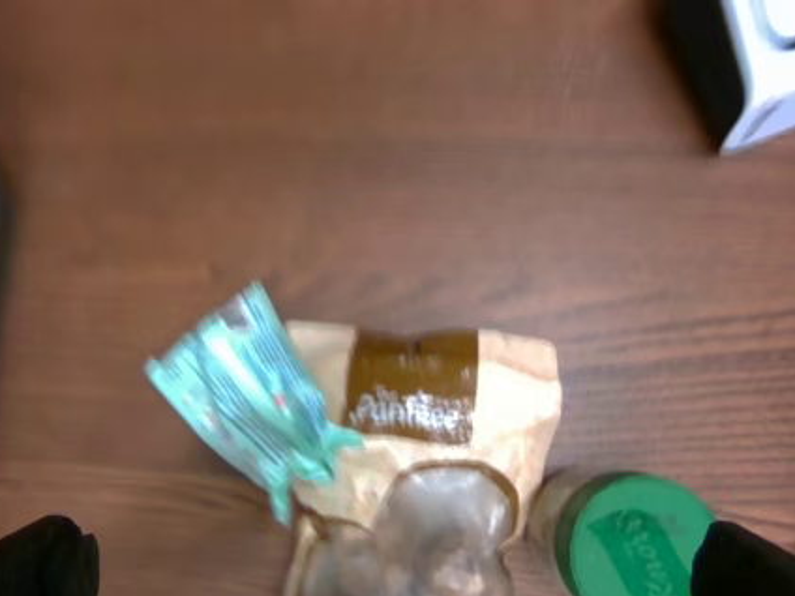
Query: Is the closest approach of the TCP's axis to the mint-green packet within 5 cm?
Result: no
Query: Estimate how much forward motion is left before the fingertips draw level with the ribbed green lid near <632, 525>. Use centimetres.
Result: For the fingertips to be even with the ribbed green lid near <632, 525>, the arm must advance 12.1 cm.
Query: Camera view: the ribbed green lid near <632, 525> left or right of the gripper?
Result: To line up with the ribbed green lid near <632, 525>, the gripper must shift right.
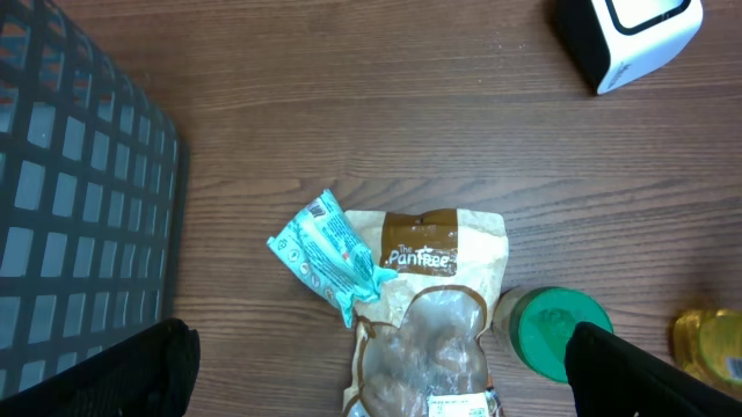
Query: Estimate how much forward motion is left before the fingertips draw level with the snack pouch near <421, 374>. Use centimetres.
Result: For the fingertips to be even with the snack pouch near <421, 374>, the arm must advance 14.7 cm.
Query: Camera view: the ribbed green lid left or right of the gripper?
Result: To line up with the ribbed green lid, the gripper must shift right.
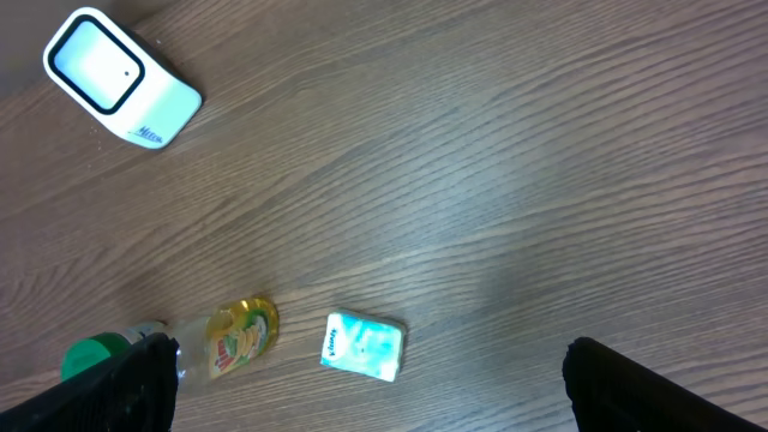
Query: Estimate how much forward motion is left before the fingertips draw level with the ribbed green lid. Use centimetres.
Result: For the fingertips to be even with the ribbed green lid, the arm must advance 20.9 cm.
Query: Camera view: the ribbed green lid left or right of the gripper?
Result: To line up with the ribbed green lid, the gripper must shift left.
